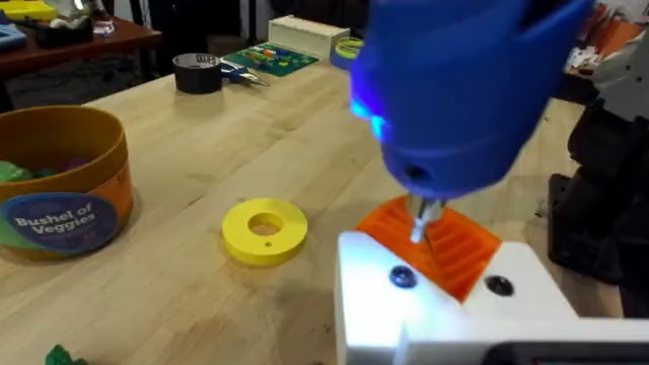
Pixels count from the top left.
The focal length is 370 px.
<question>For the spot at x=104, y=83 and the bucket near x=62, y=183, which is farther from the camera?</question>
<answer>The spot at x=104, y=83.</answer>
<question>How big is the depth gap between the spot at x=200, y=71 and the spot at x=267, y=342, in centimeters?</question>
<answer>35.3 centimeters.</answer>
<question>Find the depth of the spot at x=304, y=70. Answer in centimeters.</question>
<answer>83.7 centimeters.</answer>
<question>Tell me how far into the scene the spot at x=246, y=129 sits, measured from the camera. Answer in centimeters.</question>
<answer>58.6 centimeters.</answer>
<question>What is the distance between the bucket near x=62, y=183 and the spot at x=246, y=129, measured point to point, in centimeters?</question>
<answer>31.8 centimeters.</answer>
